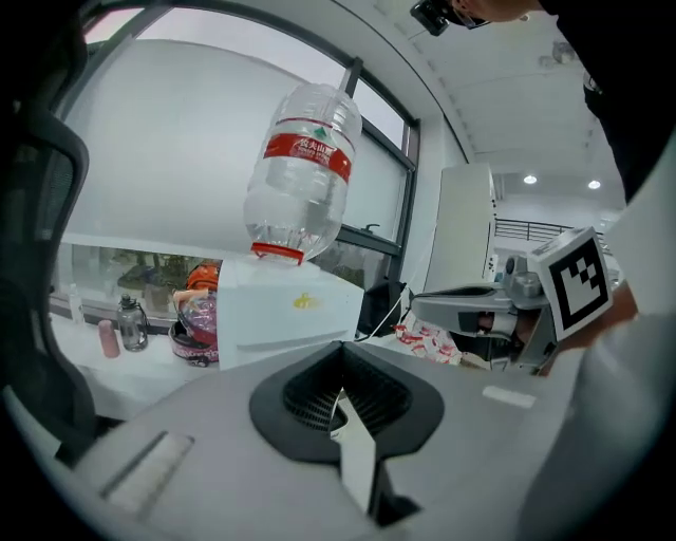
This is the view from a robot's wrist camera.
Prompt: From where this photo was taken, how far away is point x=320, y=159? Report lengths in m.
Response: ~0.272 m

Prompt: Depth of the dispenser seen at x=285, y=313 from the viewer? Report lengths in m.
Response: ~0.245 m

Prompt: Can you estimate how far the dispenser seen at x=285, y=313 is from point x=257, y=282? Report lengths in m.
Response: ~0.067 m

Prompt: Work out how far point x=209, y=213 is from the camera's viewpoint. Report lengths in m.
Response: ~0.598 m

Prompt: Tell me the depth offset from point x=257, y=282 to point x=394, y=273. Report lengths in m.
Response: ~1.222 m

